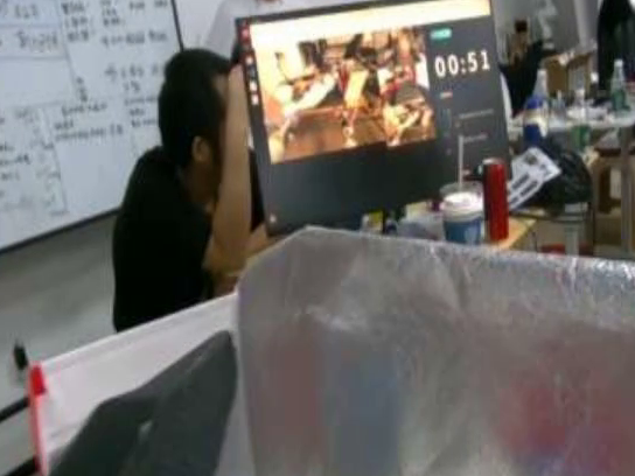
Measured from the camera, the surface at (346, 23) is 1.33m away.
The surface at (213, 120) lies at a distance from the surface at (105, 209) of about 1.27m.
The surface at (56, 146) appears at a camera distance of 2.46m.
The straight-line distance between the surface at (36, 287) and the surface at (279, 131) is 1.73m.
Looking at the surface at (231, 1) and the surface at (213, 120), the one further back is the surface at (231, 1).
